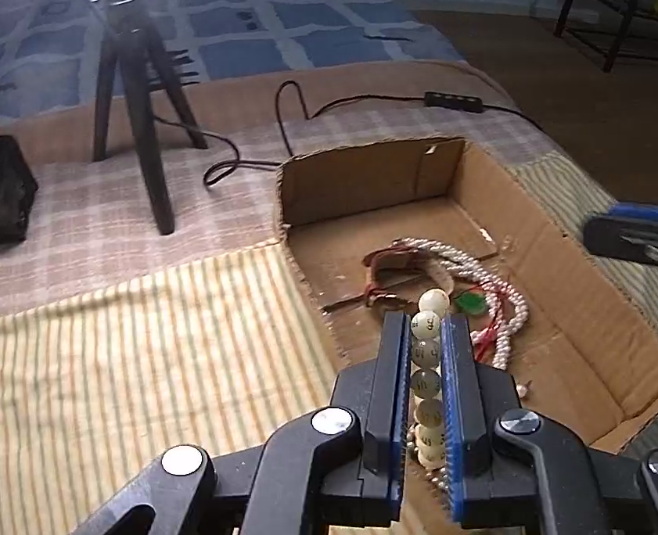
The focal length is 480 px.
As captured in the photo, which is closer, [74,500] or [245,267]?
[74,500]

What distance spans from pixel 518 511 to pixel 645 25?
2641mm

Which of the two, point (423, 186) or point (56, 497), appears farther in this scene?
point (423, 186)

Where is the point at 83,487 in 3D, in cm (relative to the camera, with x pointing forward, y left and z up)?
(23.1, 14.5, -12.8)

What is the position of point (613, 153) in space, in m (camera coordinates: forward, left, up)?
(1.134, -0.776, 0.302)

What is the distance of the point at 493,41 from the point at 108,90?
158.9cm

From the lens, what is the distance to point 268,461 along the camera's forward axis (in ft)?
0.249

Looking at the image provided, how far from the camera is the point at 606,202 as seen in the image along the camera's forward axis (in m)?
0.417

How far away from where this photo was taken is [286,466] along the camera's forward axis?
0.074 m

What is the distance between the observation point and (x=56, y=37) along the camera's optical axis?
618 millimetres

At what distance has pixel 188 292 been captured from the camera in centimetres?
32.4

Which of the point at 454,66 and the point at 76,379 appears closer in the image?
the point at 76,379

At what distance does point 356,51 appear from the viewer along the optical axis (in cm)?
63.9

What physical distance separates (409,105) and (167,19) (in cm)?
45.9

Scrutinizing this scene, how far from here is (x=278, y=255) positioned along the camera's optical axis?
358 mm

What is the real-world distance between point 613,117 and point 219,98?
4.257 ft

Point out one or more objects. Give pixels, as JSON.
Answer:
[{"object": "bead bracelet", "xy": [429, 376]}]

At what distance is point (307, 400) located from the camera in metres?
0.282
